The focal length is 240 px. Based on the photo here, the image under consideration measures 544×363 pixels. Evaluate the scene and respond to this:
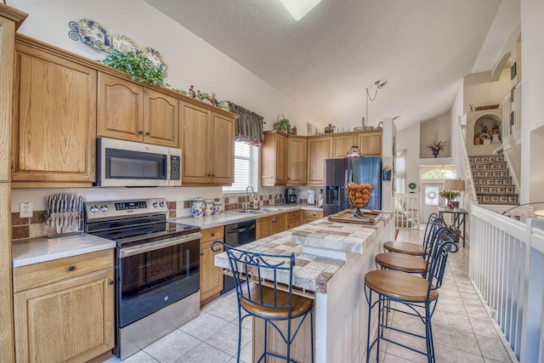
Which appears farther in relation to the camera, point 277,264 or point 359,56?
point 359,56

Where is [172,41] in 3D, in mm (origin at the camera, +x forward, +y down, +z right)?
(2783, -1627, -1149)

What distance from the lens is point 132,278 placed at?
1824mm

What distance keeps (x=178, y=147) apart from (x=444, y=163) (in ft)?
31.0

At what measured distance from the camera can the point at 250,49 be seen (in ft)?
11.0

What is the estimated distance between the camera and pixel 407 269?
184 cm

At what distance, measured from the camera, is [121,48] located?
7.39 feet

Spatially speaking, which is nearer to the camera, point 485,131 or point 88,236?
point 88,236

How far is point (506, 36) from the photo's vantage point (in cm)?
503

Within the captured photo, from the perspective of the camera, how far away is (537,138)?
10.9 feet

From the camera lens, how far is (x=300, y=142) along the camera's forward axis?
187 inches

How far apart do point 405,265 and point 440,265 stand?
0.32 metres

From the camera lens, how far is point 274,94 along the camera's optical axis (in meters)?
4.66

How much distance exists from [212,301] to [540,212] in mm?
4007

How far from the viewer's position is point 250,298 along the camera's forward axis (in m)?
1.34

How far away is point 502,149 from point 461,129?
1.01m

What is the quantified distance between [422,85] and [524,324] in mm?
5644

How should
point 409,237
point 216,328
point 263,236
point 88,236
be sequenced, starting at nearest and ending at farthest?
point 88,236 → point 216,328 → point 263,236 → point 409,237

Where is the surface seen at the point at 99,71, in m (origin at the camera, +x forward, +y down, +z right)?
(1.89, -0.86, -1.36)

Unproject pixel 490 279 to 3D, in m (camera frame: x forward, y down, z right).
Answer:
(2.61, 1.06, 2.37)

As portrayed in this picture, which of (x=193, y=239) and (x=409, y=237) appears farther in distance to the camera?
(x=409, y=237)

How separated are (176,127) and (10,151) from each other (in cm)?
130

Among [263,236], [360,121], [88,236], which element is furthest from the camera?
[360,121]
